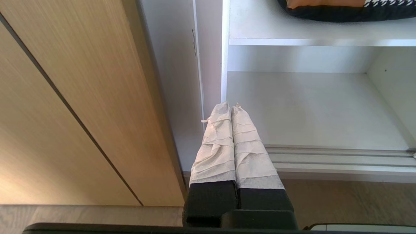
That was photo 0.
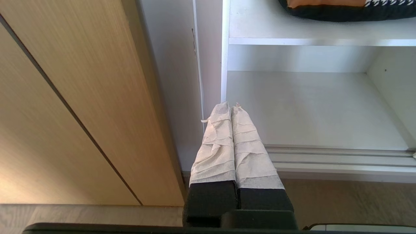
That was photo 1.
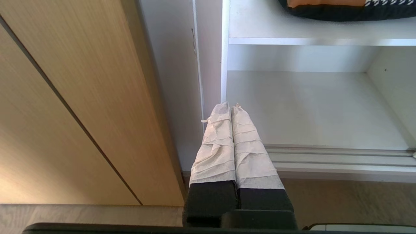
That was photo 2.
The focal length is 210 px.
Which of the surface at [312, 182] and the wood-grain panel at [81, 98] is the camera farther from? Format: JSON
{"value": "surface at [312, 182]"}

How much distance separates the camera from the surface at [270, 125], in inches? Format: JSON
{"value_in": 39.1}

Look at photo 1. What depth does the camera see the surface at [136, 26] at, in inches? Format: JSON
{"value_in": 10.2}

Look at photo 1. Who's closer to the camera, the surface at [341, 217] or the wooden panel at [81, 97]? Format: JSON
{"value": "wooden panel at [81, 97]"}

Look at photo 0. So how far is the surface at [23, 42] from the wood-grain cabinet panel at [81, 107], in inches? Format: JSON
{"value_in": 4.2}

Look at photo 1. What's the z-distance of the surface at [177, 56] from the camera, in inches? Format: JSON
{"value_in": 17.1}

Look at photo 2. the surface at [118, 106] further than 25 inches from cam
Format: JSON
{"value": false}

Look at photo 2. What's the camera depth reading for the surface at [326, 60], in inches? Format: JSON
{"value_in": 44.1}

